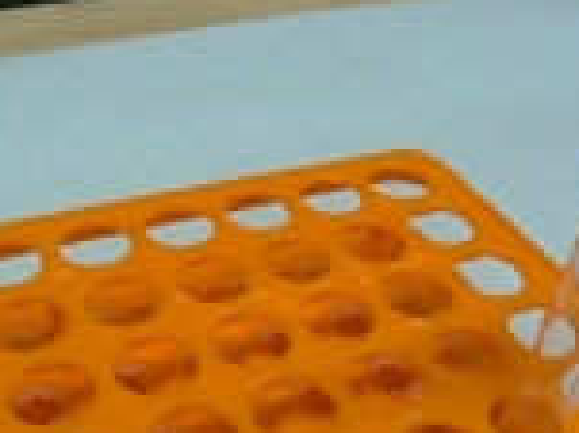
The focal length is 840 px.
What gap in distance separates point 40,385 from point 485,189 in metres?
0.214

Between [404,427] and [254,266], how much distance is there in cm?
5.9

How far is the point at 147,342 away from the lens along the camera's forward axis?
185mm

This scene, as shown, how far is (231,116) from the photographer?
0.365m

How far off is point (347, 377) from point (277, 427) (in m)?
0.020

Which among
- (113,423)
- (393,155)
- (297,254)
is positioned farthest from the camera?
(393,155)

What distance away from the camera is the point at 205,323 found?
19.0 cm

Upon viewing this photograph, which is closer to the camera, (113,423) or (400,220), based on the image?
(113,423)

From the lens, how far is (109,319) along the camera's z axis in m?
0.196

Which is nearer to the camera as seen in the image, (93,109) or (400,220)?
(400,220)

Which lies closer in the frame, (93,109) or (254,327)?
(254,327)

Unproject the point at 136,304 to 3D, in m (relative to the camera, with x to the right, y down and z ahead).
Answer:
(-0.037, 0.021, 0.200)

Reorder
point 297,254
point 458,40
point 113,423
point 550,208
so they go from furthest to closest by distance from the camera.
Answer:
point 458,40 → point 550,208 → point 297,254 → point 113,423

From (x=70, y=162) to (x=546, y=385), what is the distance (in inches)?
8.54

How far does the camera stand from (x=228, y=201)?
0.230 meters

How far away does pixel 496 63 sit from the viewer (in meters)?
0.431

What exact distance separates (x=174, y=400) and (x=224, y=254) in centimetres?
4.9

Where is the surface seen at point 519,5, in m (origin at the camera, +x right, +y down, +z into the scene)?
(0.133, -0.121, 0.496)

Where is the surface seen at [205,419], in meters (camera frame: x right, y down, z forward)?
(-0.018, 0.042, 0.169)

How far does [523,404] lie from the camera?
6.66 inches

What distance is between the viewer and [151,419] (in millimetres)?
166

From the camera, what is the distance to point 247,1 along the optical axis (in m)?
0.517

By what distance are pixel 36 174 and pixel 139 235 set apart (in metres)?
0.120
